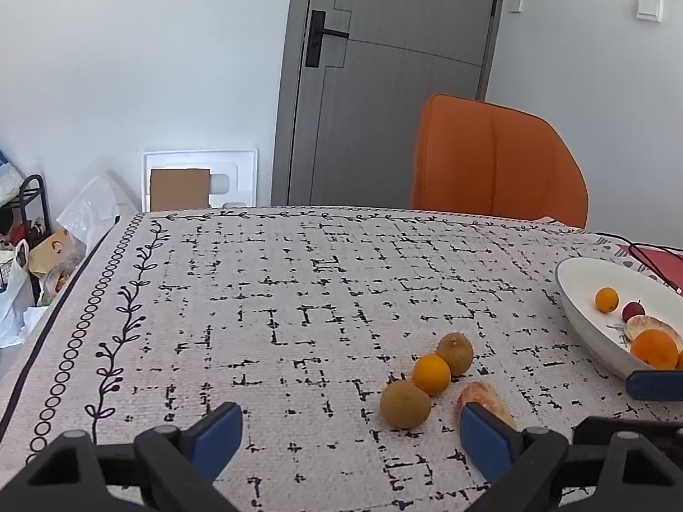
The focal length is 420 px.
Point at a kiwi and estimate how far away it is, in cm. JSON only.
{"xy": [405, 407], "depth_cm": 21.7}
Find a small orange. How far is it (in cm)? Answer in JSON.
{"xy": [430, 374], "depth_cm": 24.3}
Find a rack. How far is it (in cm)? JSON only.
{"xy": [32, 188], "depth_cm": 127.6}
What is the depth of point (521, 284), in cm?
38.6
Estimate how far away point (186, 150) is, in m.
1.47
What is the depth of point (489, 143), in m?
0.80
